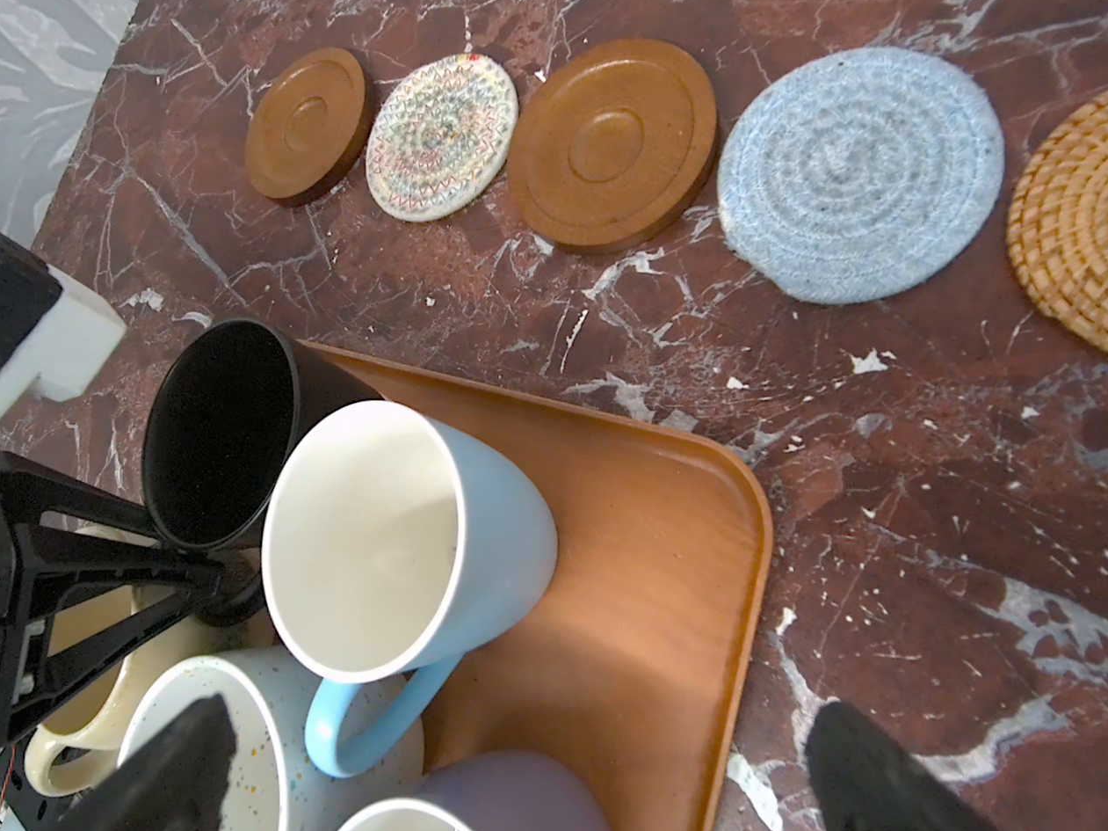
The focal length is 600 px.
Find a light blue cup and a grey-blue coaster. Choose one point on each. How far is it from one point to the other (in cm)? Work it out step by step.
Light blue cup: pixel (406, 528), depth ≈ 26.5 cm
Grey-blue coaster: pixel (863, 157), depth ≈ 24.8 cm
Offset in the image plane ≈ 24.4 cm
Depth offset = 26.5 - 24.8 = 1.7 cm
Distance = √(offset in the image plane² + depth offset²) = √(24.4² + 1.7²) = 24.5 cm
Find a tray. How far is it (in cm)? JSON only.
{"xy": [611, 685], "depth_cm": 24.5}
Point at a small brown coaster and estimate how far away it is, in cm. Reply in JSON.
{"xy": [611, 154], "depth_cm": 30.3}
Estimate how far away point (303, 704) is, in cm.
21.4
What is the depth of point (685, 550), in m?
0.24
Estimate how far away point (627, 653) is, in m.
0.25
